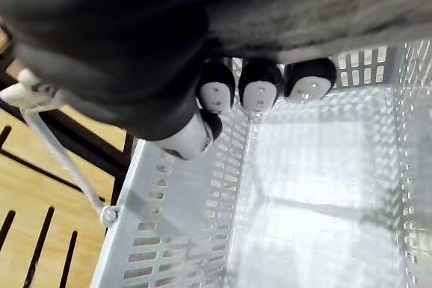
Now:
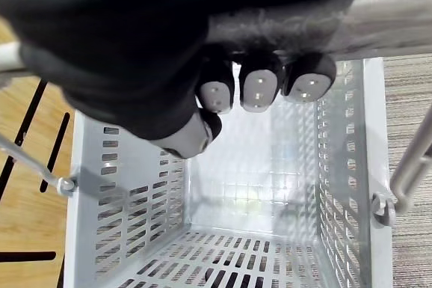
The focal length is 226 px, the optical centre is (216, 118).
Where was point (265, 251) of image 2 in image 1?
out of view
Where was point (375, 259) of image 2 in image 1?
out of view
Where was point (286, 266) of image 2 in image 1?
out of view
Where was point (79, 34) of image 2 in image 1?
on the gripper
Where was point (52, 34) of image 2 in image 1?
on the gripper
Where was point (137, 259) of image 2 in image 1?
out of view
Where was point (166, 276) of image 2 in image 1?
out of view
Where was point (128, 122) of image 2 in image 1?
on the gripper
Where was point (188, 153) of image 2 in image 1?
on the gripper
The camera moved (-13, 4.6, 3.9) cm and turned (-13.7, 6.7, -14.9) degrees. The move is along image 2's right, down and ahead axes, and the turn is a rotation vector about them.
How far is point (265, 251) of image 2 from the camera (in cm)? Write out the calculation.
Match in image 1: out of view, so can't triangulate
Depth by eye ~ 30.0 cm
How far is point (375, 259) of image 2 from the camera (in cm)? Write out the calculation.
Match in image 1: out of view, so can't triangulate
Depth by eye ~ 14.0 cm
